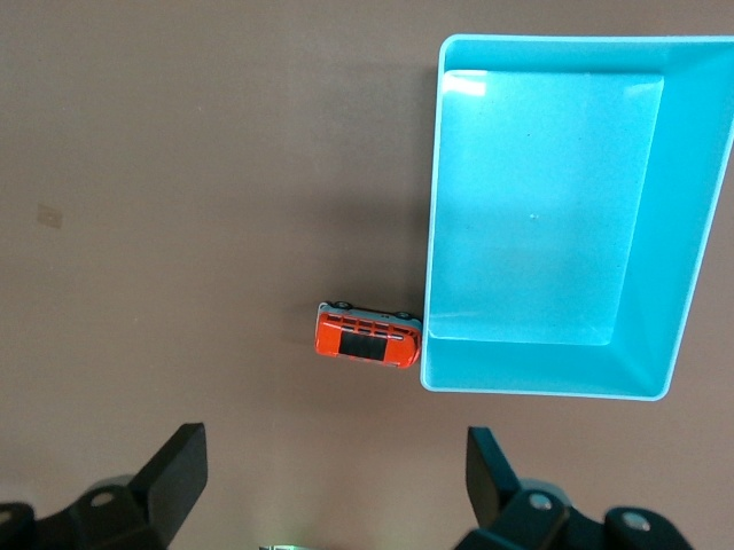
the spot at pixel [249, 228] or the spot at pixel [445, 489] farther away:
The spot at pixel [445, 489].
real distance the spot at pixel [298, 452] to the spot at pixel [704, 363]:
20.2 inches.
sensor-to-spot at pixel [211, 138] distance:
18.8 inches.
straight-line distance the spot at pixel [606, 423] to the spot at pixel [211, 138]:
22.7 inches.
